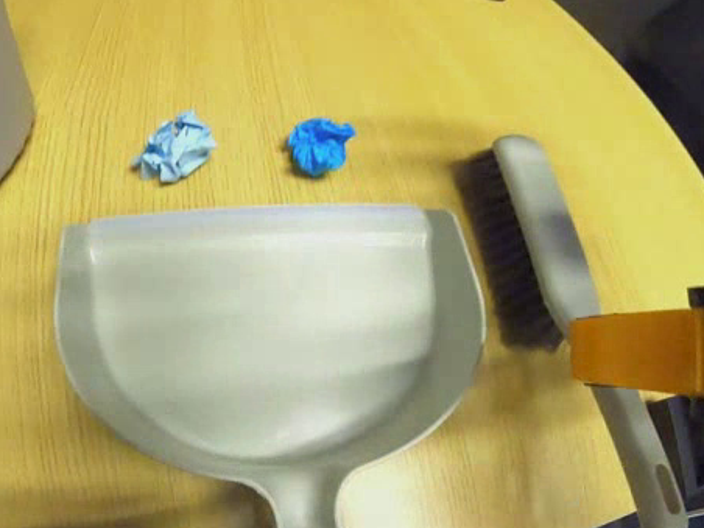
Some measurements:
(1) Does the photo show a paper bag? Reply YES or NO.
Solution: NO.
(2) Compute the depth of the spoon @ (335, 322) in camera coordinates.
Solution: I don't see any spoon in this image.
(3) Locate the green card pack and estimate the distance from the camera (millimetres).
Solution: I don't see the green card pack anywhere in the frame.
